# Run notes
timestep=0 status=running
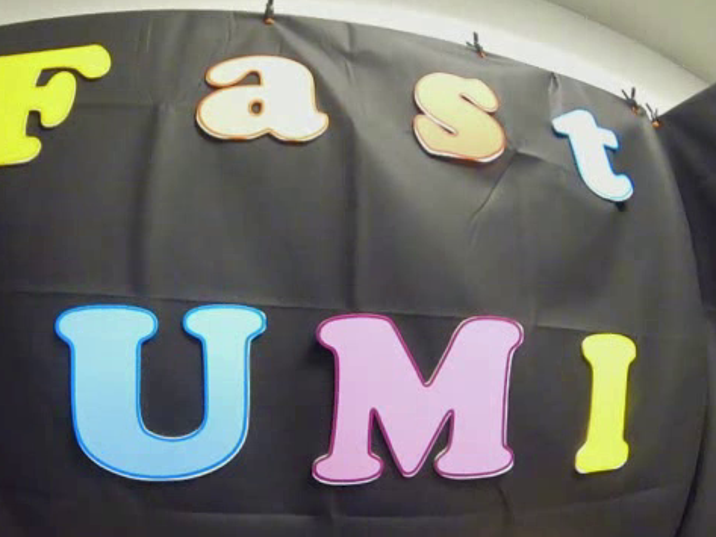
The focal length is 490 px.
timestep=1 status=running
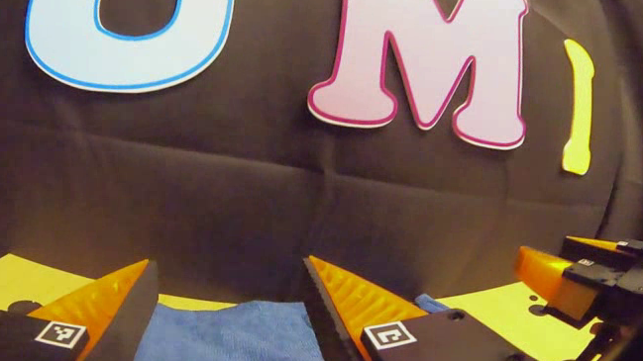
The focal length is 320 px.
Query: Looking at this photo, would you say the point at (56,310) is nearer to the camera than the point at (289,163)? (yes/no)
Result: yes
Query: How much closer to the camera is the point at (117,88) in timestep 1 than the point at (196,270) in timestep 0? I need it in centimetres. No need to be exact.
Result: 42
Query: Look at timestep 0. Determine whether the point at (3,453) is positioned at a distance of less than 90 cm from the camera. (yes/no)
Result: yes
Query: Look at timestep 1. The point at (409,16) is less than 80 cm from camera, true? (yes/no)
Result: yes
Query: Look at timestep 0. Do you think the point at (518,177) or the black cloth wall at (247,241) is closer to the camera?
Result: black cloth wall at (247,241)
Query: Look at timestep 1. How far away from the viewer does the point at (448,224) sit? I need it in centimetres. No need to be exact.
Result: 45
